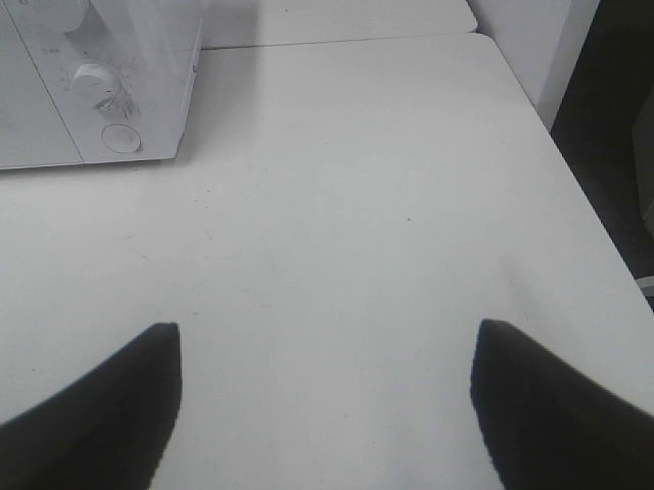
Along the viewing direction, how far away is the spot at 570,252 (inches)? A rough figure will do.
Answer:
18 inches
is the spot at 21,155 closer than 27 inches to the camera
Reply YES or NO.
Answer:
YES
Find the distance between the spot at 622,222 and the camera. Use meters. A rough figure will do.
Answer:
1.38 meters
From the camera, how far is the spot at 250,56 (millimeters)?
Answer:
680 millimeters
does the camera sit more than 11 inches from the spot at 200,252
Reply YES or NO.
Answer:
YES
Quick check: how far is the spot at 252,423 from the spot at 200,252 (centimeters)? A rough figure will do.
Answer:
16 centimeters
